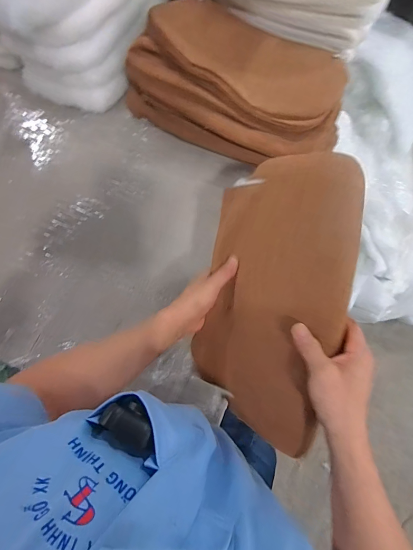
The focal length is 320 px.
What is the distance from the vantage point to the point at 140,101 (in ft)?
2.59

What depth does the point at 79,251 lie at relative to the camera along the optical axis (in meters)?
0.72

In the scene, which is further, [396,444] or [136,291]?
[396,444]

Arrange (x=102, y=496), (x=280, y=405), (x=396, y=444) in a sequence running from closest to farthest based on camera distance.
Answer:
(x=102, y=496) < (x=280, y=405) < (x=396, y=444)

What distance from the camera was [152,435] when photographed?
0.27 metres

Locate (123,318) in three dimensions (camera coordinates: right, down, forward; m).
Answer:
(-0.179, 0.094, 0.691)

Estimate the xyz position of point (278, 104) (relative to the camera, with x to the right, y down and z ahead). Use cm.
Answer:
(15.6, -37.1, 69.5)

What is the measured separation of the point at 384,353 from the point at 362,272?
1.657ft

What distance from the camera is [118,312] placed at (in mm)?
694

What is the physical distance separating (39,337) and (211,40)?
76.5 cm

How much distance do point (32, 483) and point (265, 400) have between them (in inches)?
14.37

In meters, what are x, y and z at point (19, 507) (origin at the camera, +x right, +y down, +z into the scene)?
(-0.115, 0.144, 0.198)

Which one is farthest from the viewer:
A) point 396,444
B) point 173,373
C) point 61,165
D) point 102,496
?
point 396,444

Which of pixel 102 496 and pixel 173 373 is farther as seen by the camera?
pixel 173 373

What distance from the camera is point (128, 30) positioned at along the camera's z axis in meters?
0.74

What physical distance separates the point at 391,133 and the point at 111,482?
4.735 feet

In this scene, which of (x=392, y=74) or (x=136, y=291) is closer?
(x=136, y=291)

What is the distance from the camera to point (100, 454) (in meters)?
0.25

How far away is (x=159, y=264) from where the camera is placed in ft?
2.33

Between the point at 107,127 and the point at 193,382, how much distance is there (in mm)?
670

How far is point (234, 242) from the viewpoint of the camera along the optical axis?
1.684ft

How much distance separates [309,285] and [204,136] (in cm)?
46.5

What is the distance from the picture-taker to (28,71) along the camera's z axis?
2.466 feet
